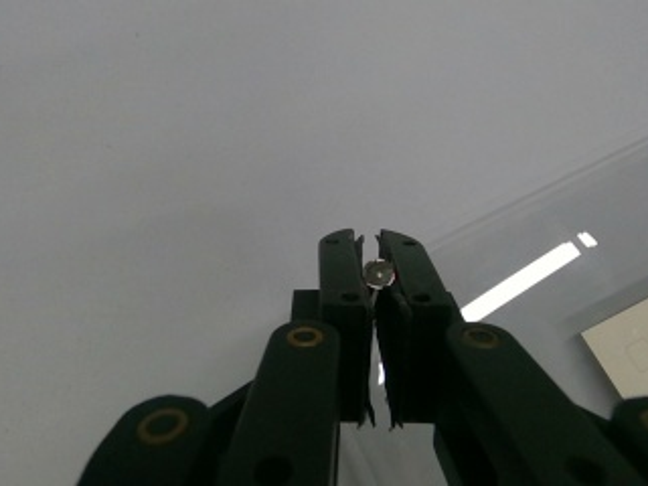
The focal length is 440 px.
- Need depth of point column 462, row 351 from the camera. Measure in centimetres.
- About 6.9 cm
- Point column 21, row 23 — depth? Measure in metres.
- About 0.166 m
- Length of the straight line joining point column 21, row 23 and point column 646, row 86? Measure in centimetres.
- About 25.2 cm
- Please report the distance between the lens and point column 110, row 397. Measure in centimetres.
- About 13.4 cm
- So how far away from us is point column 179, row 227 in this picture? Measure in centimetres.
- About 15.0 cm
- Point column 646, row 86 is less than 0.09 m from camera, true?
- No
